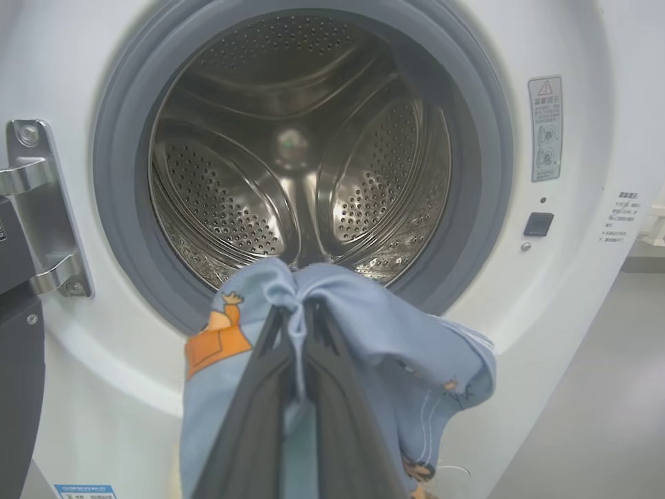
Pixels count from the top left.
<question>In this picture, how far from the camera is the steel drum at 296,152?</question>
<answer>About 61.3 centimeters</answer>
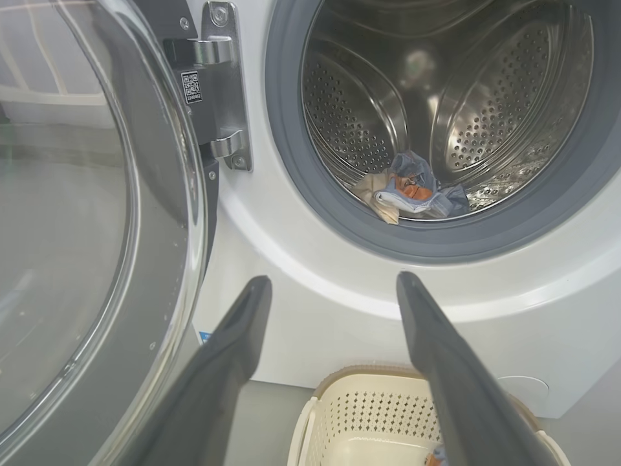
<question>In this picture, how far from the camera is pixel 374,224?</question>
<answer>About 38.2 centimeters</answer>
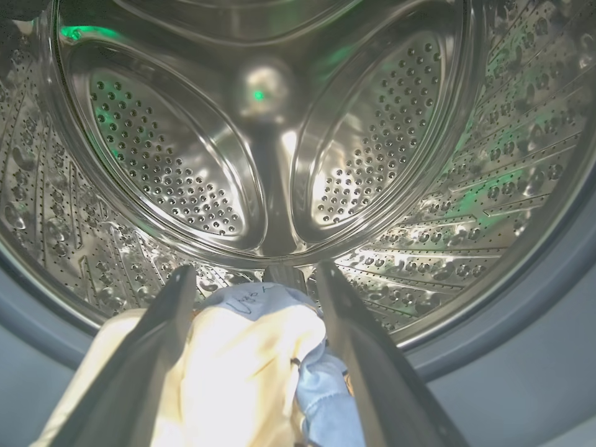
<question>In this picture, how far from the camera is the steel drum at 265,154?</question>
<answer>About 42.3 centimeters</answer>
